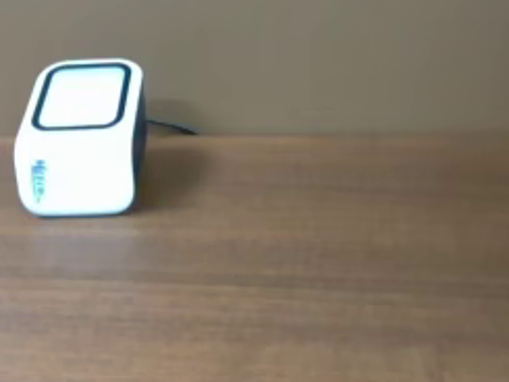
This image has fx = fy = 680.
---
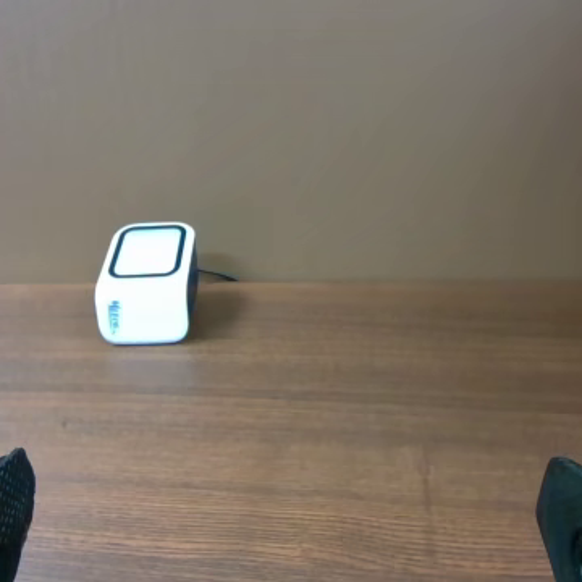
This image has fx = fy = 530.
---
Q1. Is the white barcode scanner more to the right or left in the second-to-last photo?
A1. left

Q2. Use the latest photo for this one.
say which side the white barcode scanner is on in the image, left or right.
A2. left

